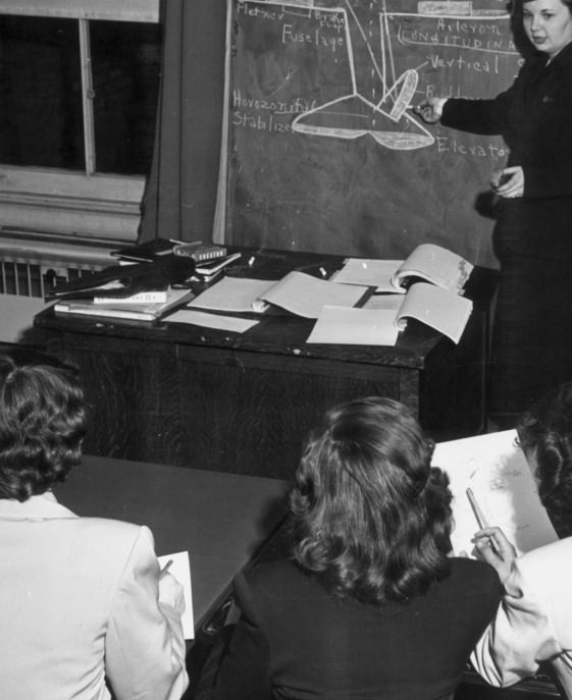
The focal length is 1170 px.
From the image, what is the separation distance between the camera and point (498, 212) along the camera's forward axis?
3.90 meters

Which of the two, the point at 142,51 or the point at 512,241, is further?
the point at 142,51

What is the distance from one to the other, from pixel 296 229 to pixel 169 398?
134 cm

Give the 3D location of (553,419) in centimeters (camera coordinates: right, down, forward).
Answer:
(40, 10, 173)

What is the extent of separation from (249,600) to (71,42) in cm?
339

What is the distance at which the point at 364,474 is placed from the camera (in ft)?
5.33

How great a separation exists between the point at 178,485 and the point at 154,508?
0.33 feet

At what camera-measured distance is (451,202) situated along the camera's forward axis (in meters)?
3.98

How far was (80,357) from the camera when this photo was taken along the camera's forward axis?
302cm

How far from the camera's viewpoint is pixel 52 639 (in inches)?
61.0

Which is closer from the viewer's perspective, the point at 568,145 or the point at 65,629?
the point at 65,629

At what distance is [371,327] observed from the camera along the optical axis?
282cm

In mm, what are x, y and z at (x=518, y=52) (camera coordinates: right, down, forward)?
(758, -971, 3796)

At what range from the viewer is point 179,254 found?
3.28 m

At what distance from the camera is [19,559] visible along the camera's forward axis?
1.57 metres

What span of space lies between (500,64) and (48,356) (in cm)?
240

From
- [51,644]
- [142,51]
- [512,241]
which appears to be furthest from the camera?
[142,51]

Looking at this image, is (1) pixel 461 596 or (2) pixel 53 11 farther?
(2) pixel 53 11

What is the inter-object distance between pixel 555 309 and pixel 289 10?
4.49ft

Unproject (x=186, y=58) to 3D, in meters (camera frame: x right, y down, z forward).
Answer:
(-0.34, -1.00, 4.05)

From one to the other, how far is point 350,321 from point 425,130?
4.31ft

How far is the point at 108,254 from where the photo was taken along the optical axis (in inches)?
174

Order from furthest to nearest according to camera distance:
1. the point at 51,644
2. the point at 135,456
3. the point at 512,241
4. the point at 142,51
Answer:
the point at 142,51
the point at 512,241
the point at 135,456
the point at 51,644
